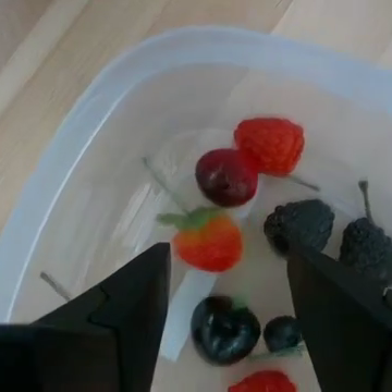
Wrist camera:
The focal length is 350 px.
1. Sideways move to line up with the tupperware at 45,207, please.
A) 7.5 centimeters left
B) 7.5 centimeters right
A)
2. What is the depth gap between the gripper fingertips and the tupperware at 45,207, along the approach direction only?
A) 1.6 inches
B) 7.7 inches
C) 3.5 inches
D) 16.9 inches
A)
